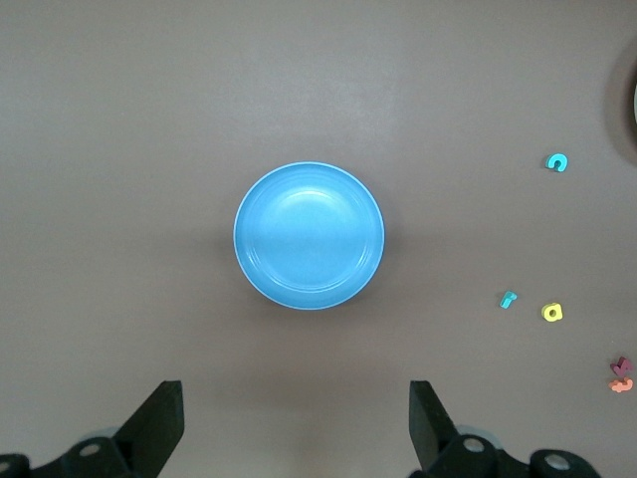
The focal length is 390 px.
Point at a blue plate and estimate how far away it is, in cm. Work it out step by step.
Position in the image: (309, 236)
Edge pixels: (233, 236), (384, 236)
Size in pixels = 384 - 233 = 151 px
True size ≈ 19.9 cm
Distance = focal length · true size / size in pixels = 390 · 19.9 / 151 = 51.4 cm
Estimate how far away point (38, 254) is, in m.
0.535
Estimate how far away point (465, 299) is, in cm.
55.2
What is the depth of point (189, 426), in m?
0.593
